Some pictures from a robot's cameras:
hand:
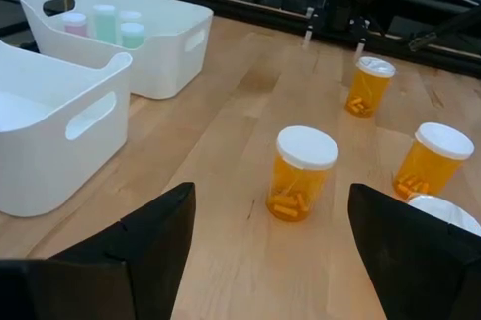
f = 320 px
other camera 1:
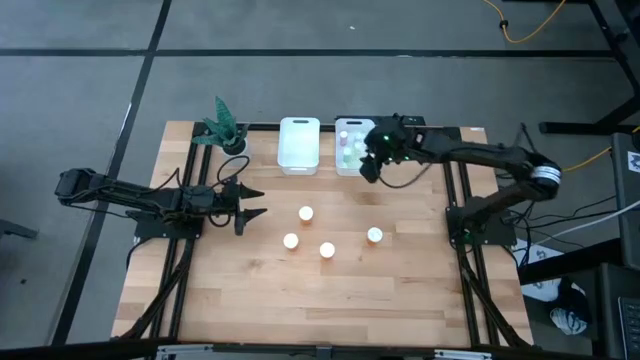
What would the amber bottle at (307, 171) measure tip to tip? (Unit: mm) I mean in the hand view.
78 mm
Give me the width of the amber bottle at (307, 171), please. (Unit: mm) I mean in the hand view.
40 mm
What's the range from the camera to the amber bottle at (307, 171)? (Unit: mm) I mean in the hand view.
231 mm
